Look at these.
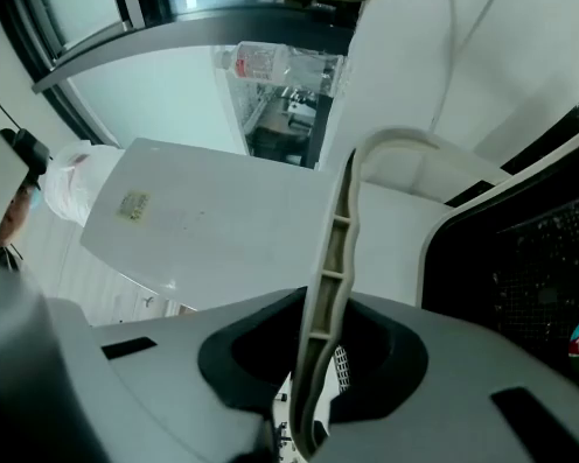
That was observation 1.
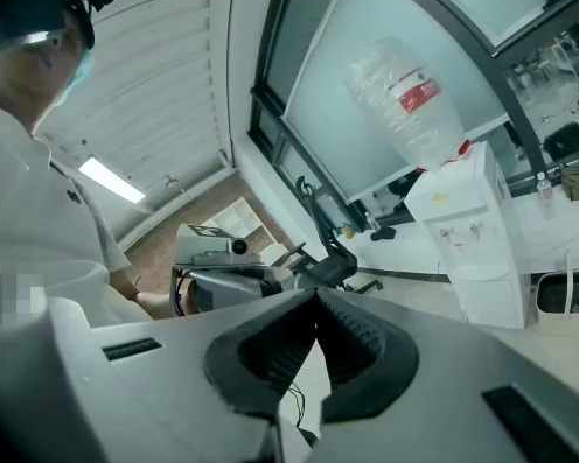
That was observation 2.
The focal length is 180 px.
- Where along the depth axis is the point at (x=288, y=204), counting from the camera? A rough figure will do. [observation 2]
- approx. 263 centimetres
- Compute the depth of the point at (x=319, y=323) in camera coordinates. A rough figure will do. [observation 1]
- approx. 9 centimetres
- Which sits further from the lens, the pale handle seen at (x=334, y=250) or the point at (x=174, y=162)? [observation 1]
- the point at (x=174, y=162)
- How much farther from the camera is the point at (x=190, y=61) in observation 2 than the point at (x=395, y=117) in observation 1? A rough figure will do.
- 100 centimetres
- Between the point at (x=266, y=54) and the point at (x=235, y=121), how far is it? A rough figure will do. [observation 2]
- approx. 110 centimetres
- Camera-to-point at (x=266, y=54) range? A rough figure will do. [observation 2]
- approx. 127 centimetres
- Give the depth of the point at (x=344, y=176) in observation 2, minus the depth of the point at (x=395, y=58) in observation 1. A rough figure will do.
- 152 centimetres
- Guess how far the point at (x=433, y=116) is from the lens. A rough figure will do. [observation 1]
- approx. 15 centimetres
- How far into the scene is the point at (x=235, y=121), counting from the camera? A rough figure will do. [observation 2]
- approx. 221 centimetres
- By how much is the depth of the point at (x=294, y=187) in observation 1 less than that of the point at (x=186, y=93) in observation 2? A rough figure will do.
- 123 centimetres
